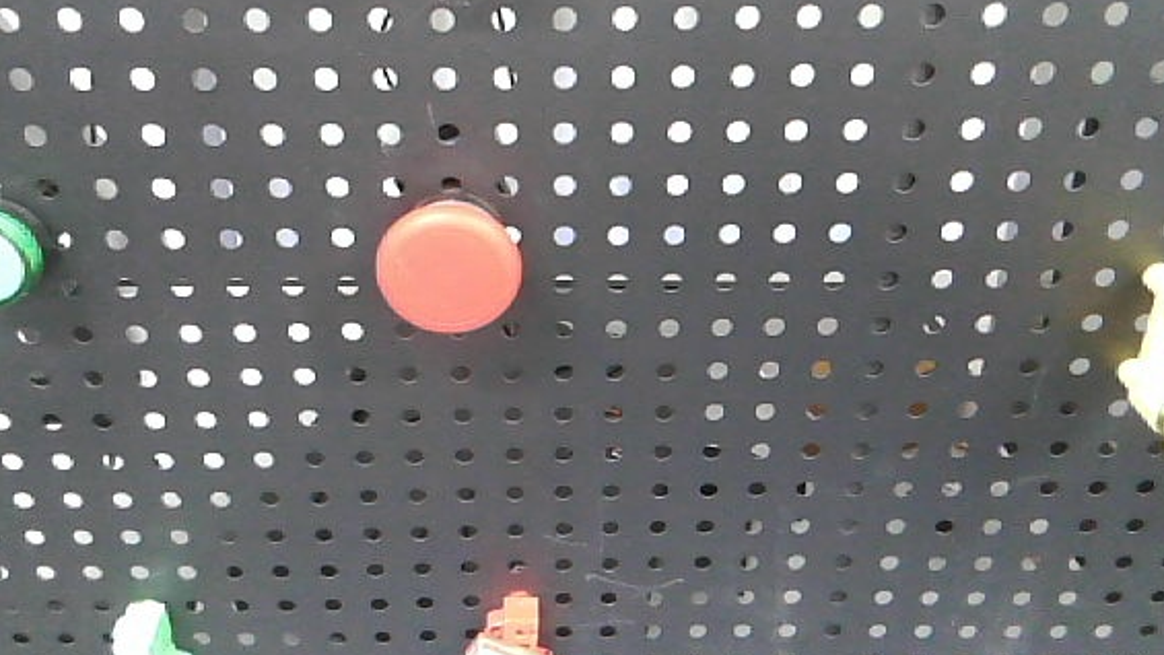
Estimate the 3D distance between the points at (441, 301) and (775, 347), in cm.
10.4
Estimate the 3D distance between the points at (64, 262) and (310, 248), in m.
0.072
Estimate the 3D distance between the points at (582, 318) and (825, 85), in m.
0.096
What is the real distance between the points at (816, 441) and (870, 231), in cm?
7.5
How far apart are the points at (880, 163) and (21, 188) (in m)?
0.239
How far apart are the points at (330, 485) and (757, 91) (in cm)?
18.3
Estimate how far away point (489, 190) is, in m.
0.283
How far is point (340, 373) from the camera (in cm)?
30.7
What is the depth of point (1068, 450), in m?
0.328
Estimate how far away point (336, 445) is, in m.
0.321
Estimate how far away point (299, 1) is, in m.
0.258
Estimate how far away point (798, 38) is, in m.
0.264
